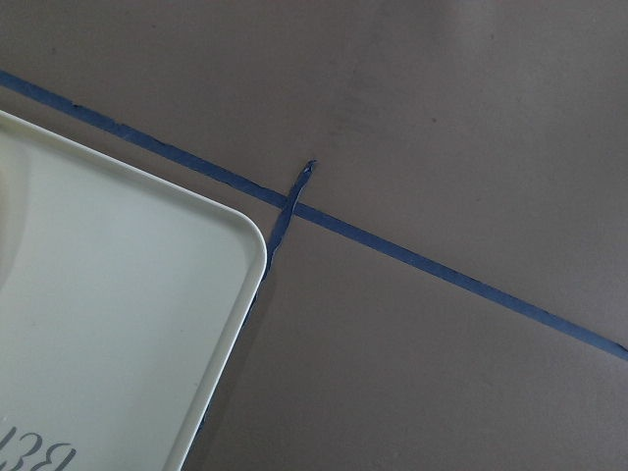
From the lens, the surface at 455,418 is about 34 centimeters away.
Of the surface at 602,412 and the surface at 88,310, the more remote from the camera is the surface at 602,412.
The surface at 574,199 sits 37 centimeters from the camera.
